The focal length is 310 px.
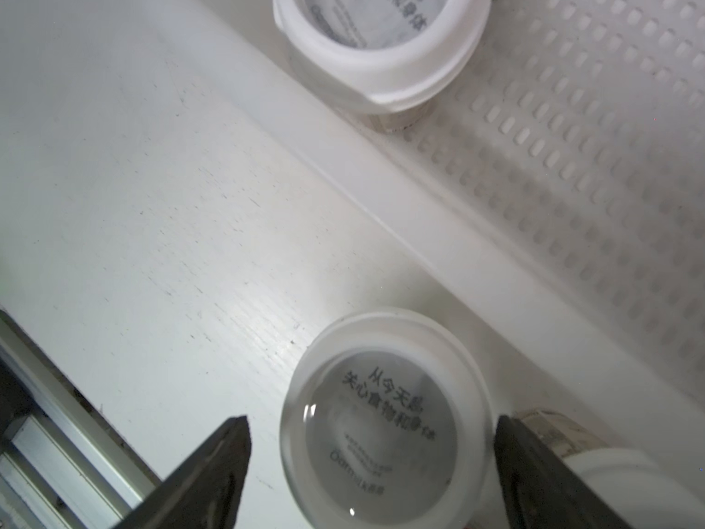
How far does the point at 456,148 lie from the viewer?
0.168 metres

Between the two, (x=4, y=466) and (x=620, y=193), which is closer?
(x=620, y=193)

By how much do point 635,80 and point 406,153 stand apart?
12.4cm

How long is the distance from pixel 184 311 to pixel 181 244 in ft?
0.127

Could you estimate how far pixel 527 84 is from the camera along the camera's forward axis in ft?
0.535

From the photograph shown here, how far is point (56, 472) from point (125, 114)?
8.59 inches

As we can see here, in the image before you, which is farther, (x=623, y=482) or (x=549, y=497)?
(x=623, y=482)

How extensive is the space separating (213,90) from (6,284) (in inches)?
7.30

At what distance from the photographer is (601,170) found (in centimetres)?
15.7

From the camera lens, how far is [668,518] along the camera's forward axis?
9.6cm

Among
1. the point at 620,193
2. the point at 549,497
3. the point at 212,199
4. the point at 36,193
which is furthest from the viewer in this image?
the point at 36,193

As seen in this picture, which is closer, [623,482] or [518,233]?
[623,482]

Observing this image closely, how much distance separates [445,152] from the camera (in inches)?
6.67

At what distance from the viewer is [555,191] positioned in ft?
0.525

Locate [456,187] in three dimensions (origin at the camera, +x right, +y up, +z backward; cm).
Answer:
(5.8, 4.0, -16.9)

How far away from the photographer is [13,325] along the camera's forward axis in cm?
21.5

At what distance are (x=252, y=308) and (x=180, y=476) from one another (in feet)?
0.388

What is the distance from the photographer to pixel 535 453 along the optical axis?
7.7 cm

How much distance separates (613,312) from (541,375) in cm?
4.8

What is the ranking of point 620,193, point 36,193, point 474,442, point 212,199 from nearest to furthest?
point 474,442
point 620,193
point 212,199
point 36,193

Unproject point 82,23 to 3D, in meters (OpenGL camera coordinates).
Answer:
(-0.180, 0.150, -0.212)

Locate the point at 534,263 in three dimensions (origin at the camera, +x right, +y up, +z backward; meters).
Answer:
(0.098, 0.001, -0.162)

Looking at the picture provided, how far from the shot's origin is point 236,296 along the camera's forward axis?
19.1 cm
